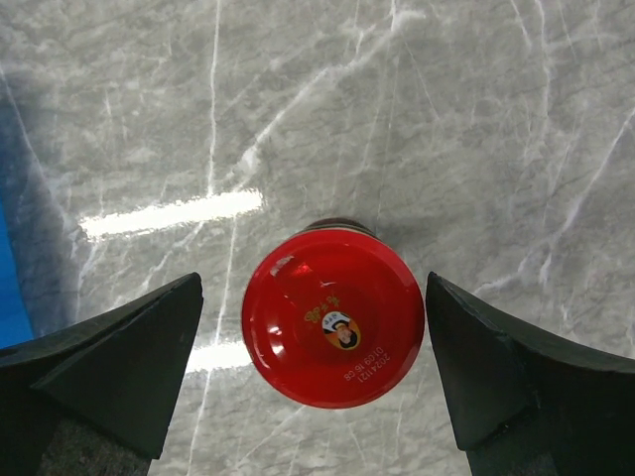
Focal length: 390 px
**Work out whether the point at (309, 394) or the point at (489, 83) is the more distant one.**
The point at (489, 83)

**What distance separates the point at (309, 394) from the point at (284, 460)? No need to be exact.**
About 7 inches

**Is the point at (40, 343) nearer to the camera than the point at (253, 399), or the other way round?**
The point at (40, 343)

**What's the range from the camera to the point at (284, 460)? No need to be exact.**
About 11 inches

